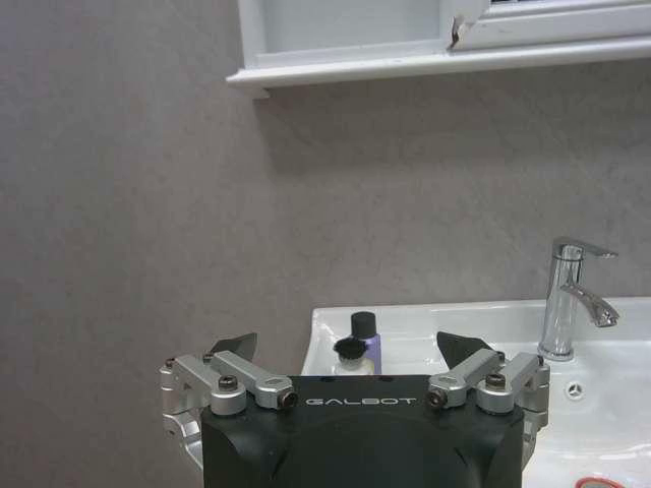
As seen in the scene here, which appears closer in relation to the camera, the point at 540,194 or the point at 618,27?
the point at 618,27

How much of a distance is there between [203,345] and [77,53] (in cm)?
54.7

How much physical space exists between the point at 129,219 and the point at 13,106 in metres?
0.269

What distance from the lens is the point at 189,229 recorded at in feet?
2.313

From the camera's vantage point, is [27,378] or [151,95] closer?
[151,95]

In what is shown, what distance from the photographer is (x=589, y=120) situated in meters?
0.617

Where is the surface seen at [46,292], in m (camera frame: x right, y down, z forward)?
(-0.541, 0.083, 0.754)

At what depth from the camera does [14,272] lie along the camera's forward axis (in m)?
0.748

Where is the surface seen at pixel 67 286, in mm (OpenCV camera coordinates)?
(-496, 71, 748)

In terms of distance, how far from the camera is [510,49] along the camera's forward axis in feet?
1.665

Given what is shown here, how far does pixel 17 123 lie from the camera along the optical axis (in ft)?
2.240

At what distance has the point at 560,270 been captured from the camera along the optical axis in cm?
58.9

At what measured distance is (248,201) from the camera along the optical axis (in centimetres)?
68.5

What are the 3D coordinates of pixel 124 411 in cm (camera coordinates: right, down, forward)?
(-41.8, 33.3, 80.7)

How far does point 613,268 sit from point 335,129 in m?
0.530

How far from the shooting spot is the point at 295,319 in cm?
73.1

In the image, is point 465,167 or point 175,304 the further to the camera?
point 175,304

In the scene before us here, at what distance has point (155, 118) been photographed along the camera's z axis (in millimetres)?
665

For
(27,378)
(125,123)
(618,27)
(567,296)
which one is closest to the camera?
(618,27)

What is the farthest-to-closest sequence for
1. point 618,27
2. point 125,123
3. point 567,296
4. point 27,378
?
1. point 27,378
2. point 125,123
3. point 567,296
4. point 618,27

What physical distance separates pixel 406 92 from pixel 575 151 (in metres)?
0.285

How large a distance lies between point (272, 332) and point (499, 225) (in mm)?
444

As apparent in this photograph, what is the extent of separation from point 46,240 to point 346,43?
25.13 inches
